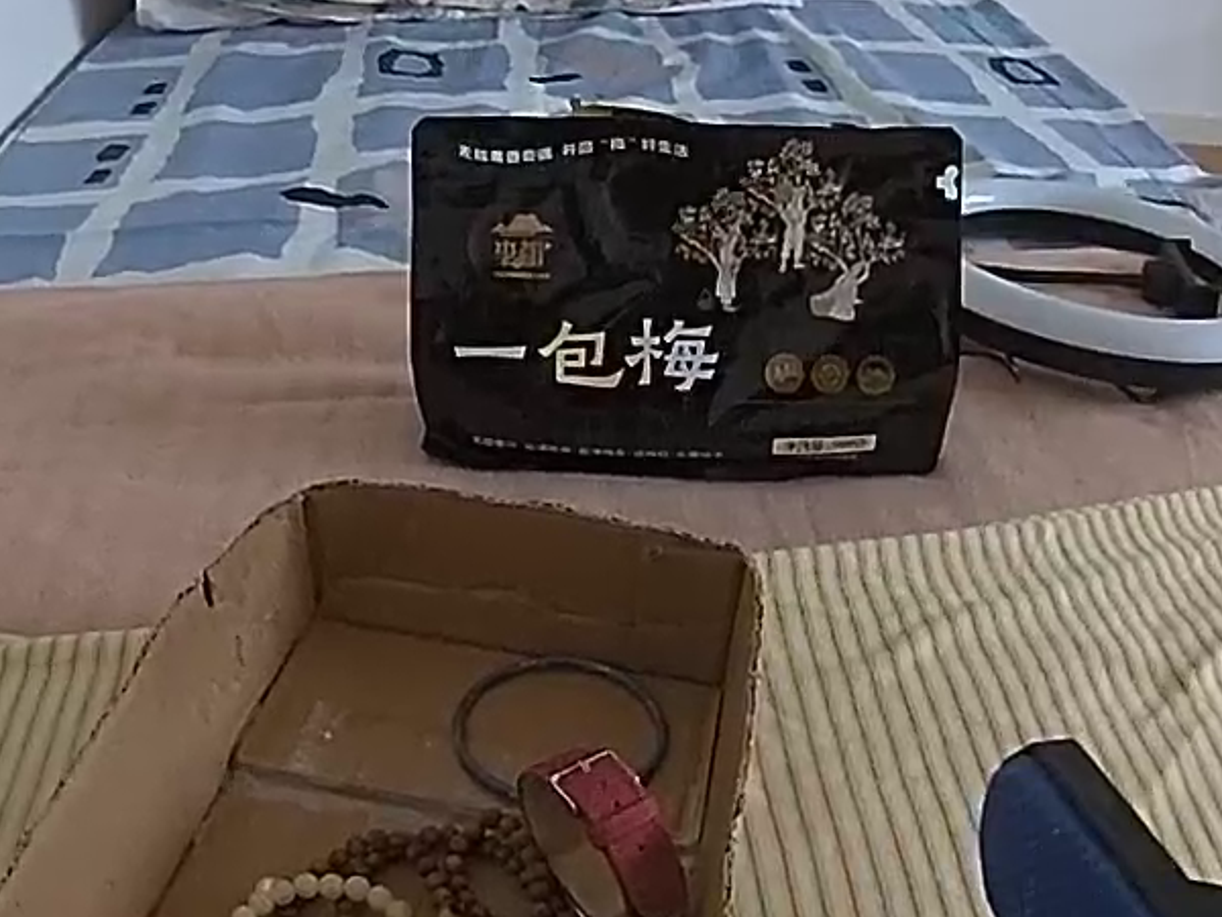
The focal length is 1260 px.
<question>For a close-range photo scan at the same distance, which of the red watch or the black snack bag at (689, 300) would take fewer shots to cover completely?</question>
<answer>the red watch</answer>
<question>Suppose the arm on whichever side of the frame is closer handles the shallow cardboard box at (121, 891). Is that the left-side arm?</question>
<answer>yes</answer>
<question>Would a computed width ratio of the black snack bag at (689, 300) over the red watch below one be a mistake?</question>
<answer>yes</answer>
